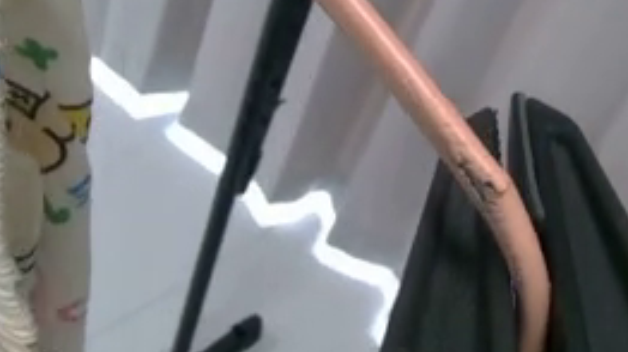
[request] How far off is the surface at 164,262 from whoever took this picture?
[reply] 1.380 m from the camera.
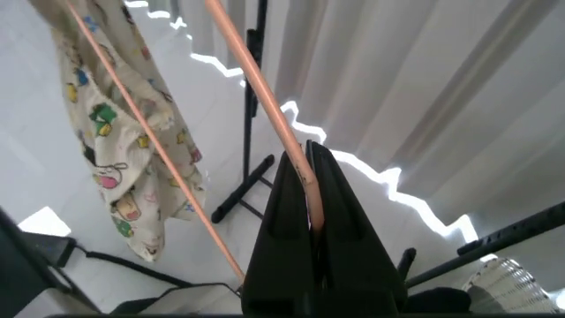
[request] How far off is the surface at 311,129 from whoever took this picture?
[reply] 1.436 m from the camera.
